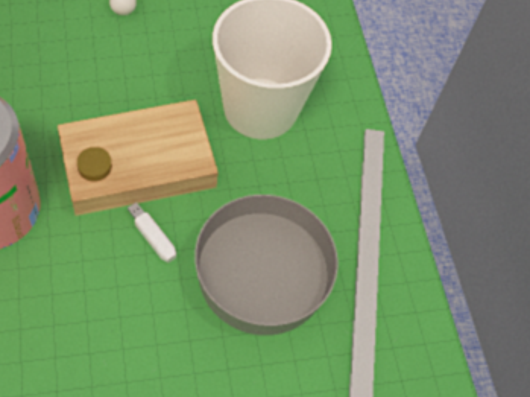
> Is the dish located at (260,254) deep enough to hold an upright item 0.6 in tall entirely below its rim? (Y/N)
Y
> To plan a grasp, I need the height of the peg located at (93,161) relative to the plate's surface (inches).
0.3 in
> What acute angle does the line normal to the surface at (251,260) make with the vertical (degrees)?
0 degrees
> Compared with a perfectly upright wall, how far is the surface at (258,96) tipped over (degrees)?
9 degrees
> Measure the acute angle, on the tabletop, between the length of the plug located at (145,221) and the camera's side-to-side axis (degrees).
51 degrees
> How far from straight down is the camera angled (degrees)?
30 degrees
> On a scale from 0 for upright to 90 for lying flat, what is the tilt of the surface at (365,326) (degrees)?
90 degrees
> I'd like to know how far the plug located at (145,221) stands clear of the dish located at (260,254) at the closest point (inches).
0.6 in
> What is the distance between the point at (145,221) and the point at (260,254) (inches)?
3.6 in
